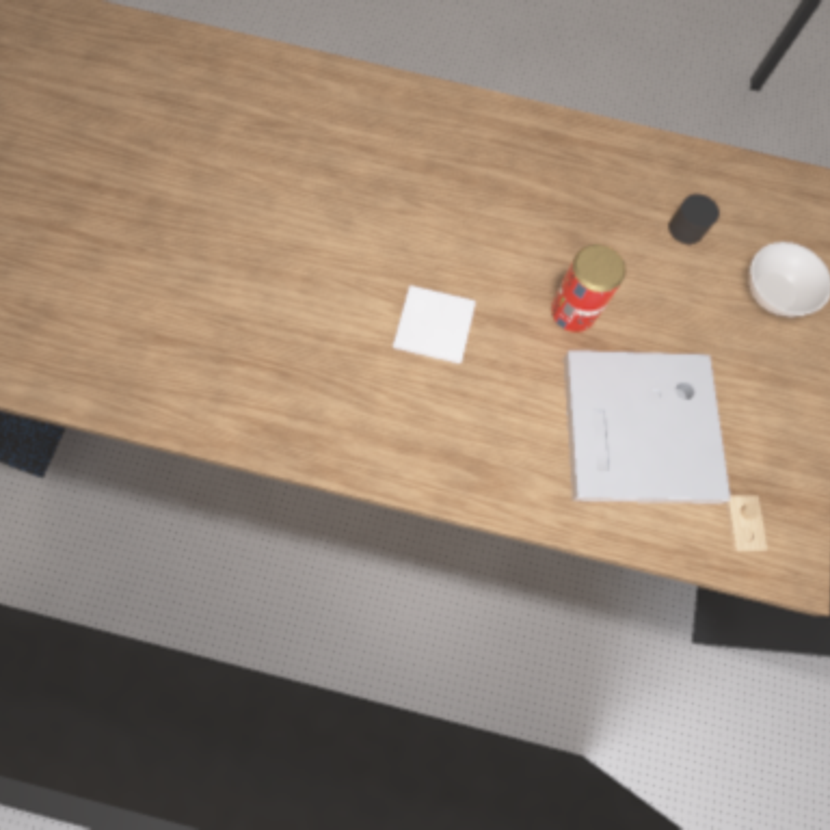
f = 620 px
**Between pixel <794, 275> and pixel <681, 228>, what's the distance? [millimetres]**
178

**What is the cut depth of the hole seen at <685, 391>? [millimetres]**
25

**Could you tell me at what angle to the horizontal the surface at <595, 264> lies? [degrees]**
0

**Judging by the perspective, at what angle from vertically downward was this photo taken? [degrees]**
18

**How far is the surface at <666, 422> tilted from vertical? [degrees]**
90

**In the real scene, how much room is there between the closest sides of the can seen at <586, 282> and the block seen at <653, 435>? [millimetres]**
38

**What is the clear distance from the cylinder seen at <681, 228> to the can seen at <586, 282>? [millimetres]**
171

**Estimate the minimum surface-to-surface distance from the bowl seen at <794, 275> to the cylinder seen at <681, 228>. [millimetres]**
72

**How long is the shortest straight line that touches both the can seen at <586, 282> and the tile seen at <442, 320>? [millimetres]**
107

